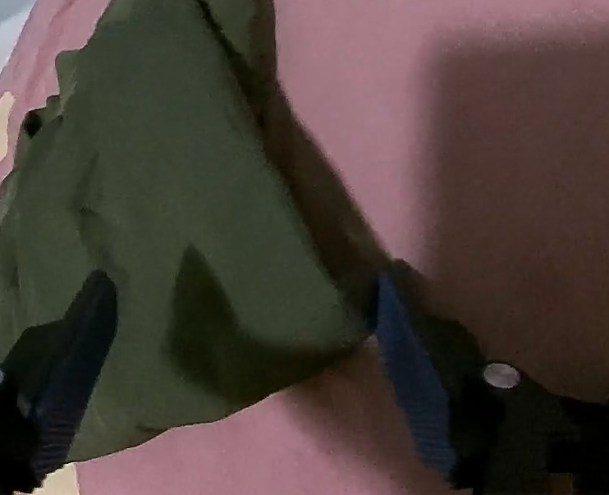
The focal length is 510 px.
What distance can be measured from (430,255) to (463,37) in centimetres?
6.1

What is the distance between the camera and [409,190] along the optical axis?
14.1 centimetres

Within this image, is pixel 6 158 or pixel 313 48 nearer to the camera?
pixel 313 48

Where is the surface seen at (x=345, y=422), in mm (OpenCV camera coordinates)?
(13, 52, 146)

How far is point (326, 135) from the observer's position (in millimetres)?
167

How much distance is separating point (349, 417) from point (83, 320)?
3.22 inches

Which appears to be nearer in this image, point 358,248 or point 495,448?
point 495,448

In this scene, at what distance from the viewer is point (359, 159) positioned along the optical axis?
0.512 feet

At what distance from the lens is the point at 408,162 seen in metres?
0.142

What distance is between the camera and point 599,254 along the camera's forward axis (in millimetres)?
98

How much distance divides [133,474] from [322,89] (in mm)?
198

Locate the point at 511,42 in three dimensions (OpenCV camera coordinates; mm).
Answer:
(56, -51, 119)

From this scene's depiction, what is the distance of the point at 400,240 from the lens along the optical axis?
0.141 meters

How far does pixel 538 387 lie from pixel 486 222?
5.0cm

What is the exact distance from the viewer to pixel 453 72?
133 millimetres

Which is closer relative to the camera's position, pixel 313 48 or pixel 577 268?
pixel 577 268

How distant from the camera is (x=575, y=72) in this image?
0.342 ft
